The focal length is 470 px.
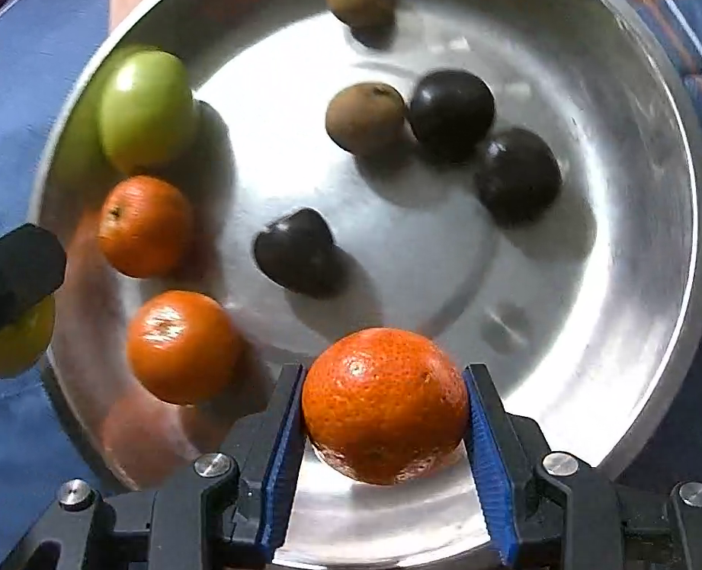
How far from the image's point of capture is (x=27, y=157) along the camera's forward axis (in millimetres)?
199

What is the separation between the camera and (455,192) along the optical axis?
14.7 centimetres

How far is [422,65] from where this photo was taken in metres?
0.157

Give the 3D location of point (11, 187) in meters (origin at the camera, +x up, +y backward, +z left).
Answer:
(0.049, -0.200, 0.185)

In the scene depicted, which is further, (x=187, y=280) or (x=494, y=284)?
(x=187, y=280)

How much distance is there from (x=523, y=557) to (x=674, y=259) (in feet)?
0.292

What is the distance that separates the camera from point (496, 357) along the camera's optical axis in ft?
0.445

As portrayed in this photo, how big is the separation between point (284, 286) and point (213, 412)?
0.052 m

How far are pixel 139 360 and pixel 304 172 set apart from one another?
0.277ft

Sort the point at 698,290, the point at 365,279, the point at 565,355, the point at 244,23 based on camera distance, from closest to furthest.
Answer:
the point at 698,290
the point at 565,355
the point at 365,279
the point at 244,23

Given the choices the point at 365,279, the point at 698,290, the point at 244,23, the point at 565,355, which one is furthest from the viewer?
the point at 244,23

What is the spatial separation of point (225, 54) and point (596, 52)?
0.475 feet

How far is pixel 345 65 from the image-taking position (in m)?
0.164

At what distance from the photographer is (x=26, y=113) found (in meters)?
0.205

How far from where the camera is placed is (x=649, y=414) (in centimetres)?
9.4

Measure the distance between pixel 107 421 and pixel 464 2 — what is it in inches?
7.74

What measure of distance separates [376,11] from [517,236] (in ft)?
0.322

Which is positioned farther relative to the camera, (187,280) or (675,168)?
(187,280)

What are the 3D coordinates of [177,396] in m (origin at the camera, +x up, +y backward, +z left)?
(-0.034, -0.133, 0.053)

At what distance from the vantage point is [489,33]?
148mm

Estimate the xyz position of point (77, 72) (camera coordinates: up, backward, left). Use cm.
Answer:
(10.8, -19.7, 14.6)

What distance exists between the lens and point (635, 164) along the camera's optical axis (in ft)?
0.396
